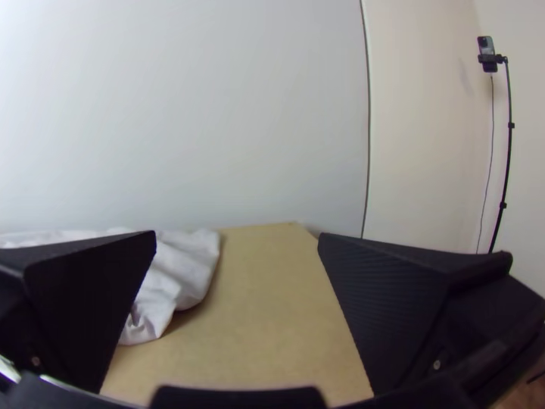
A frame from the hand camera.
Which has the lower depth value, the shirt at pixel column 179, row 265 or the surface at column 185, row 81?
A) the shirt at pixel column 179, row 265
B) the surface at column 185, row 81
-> A) the shirt at pixel column 179, row 265
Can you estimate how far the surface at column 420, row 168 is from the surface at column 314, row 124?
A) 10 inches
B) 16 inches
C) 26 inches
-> B) 16 inches
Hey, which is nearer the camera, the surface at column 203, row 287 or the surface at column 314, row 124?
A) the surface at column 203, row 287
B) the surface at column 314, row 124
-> A) the surface at column 203, row 287
